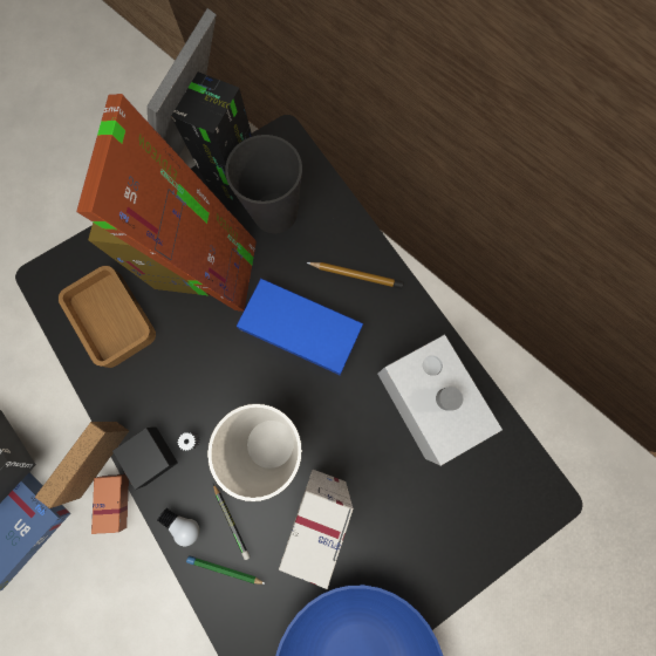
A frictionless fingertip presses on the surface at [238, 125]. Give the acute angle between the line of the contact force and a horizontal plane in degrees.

0

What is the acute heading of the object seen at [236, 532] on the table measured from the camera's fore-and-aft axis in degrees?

28

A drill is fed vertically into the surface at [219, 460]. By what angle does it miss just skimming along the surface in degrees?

7

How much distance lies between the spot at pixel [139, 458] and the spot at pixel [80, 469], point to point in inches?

2.3

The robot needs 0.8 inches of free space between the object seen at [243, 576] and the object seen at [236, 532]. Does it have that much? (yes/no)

no

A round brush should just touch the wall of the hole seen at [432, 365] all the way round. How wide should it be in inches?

0.9

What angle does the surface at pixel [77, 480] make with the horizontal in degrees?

89

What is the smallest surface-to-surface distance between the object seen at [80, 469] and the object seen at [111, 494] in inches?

0.2

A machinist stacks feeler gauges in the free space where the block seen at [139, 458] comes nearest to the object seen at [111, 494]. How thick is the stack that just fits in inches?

0.4

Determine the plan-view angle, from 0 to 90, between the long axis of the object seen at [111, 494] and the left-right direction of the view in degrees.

87

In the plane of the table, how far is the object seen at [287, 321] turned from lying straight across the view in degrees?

25

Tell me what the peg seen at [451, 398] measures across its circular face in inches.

1.0

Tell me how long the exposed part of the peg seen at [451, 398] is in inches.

0.6

